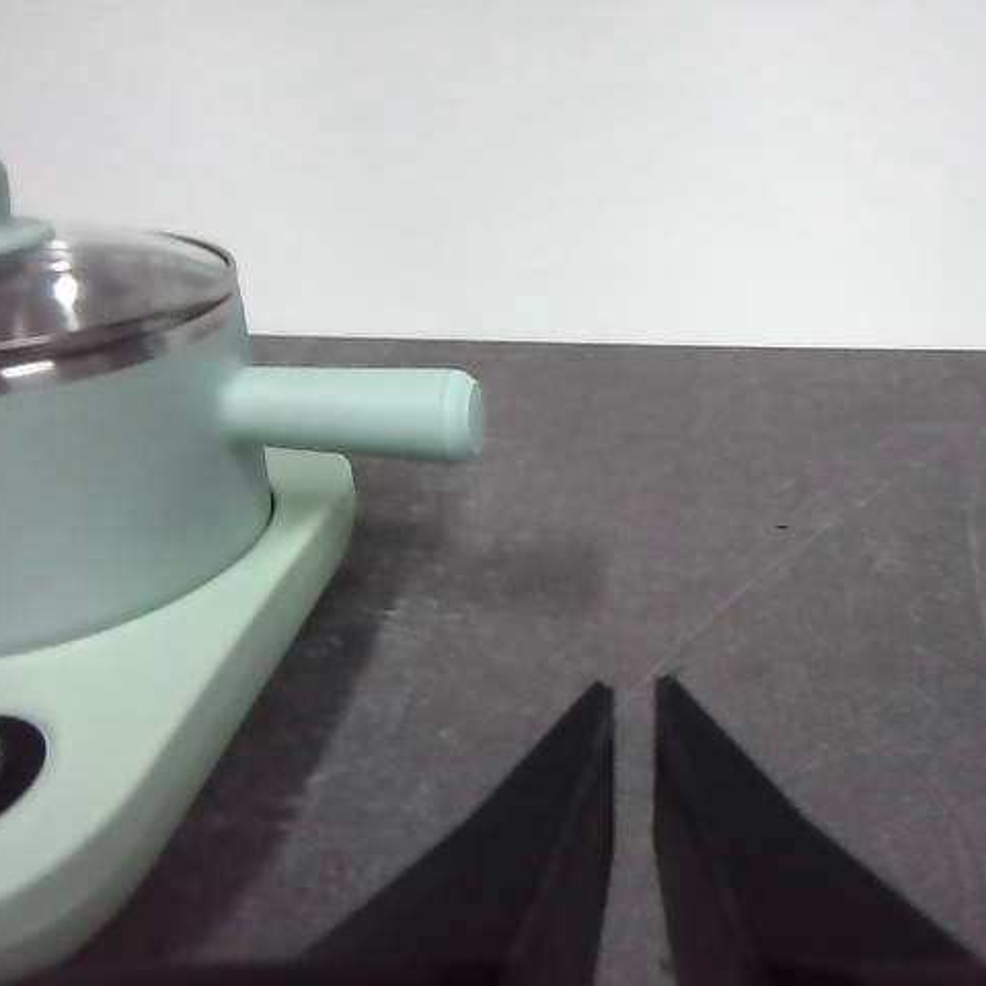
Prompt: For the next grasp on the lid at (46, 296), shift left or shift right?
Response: Left

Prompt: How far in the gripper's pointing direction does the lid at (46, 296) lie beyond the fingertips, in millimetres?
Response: 172 millimetres

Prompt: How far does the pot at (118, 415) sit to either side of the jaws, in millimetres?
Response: Left 151 millimetres

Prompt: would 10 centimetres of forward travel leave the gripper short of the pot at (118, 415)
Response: Yes

